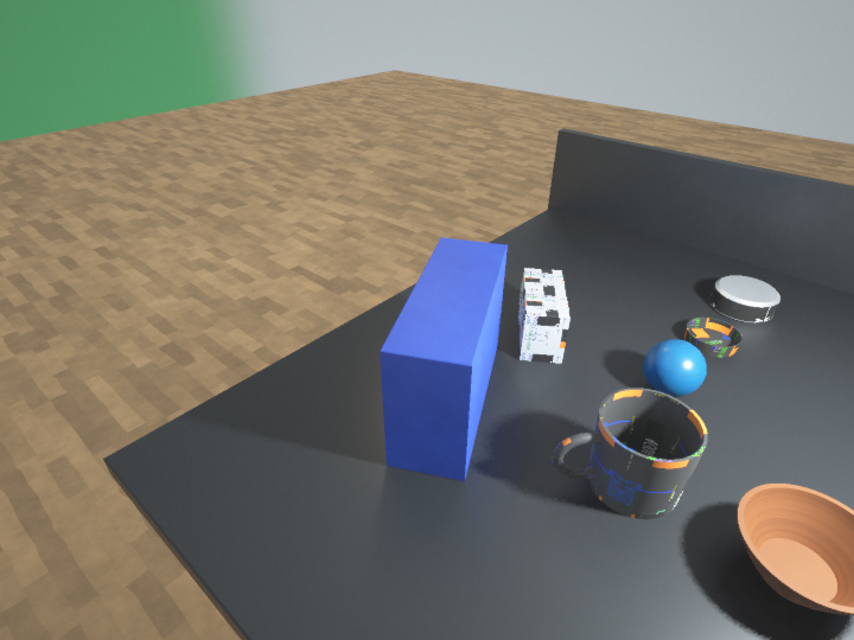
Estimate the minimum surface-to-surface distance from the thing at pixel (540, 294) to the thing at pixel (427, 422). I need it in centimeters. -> ~2.9 cm.
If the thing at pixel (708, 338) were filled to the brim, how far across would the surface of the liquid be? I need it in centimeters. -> ~6.6 cm.
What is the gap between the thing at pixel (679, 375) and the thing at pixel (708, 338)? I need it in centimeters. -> ~6.6 cm.
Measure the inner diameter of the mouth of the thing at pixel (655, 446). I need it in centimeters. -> ~8.7 cm.
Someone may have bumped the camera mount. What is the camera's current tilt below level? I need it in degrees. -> ~34 degrees.
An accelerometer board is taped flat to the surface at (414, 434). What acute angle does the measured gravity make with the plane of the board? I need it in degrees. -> ~0 degrees.
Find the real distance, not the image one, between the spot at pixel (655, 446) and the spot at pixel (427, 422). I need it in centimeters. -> ~23.9 cm.
